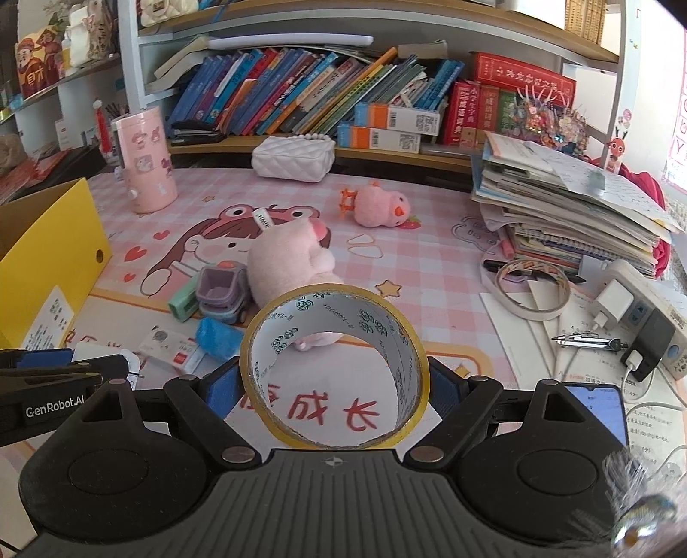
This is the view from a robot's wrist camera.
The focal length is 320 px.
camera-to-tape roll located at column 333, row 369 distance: 24.6 cm.
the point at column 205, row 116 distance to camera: 59.8 cm.
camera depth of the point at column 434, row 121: 47.4 cm.
